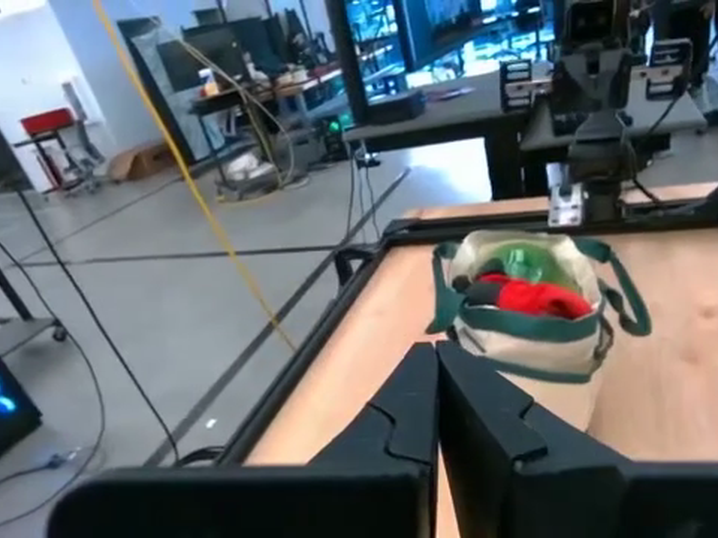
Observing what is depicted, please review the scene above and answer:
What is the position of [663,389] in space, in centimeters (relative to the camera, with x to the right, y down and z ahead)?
(29.4, 11.6, 44.8)

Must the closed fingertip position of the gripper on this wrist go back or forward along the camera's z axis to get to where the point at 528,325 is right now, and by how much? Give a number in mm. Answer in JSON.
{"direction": "forward", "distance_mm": 251}

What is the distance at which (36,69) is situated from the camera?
5.36 metres

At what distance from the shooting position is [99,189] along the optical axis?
6203 millimetres

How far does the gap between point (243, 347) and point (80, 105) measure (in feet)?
15.65

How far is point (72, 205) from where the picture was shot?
5.71 meters

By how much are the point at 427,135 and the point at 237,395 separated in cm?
141.4

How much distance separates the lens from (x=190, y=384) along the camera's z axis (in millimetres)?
2198

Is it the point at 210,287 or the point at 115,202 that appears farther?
the point at 115,202

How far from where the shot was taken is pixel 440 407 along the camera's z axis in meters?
0.09

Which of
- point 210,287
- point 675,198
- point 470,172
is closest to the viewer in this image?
point 675,198

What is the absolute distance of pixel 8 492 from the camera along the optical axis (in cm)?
185.4

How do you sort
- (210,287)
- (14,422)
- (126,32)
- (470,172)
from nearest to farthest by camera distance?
(14,422)
(210,287)
(470,172)
(126,32)

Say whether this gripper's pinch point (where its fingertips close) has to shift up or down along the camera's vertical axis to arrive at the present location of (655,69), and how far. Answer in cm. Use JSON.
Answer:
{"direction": "up", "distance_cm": 22.2}

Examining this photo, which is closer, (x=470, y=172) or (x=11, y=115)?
(x=470, y=172)

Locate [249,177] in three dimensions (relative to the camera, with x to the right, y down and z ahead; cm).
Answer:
(-103.8, -87.4, 467.2)

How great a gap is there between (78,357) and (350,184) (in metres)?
2.44

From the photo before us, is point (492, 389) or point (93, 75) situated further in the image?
point (93, 75)

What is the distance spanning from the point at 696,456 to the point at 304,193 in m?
4.19

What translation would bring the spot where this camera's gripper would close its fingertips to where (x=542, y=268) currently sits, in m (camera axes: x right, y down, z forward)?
(0.159, -0.021, 0.343)

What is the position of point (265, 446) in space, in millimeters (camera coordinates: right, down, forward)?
(-100, 190, 522)

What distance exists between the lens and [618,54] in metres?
0.46

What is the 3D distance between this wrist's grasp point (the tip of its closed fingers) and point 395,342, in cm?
52.8

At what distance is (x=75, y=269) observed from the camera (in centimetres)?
402.3

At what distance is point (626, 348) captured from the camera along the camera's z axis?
20.02 inches

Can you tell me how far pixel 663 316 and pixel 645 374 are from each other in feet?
0.35

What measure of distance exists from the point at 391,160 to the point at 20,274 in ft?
10.74
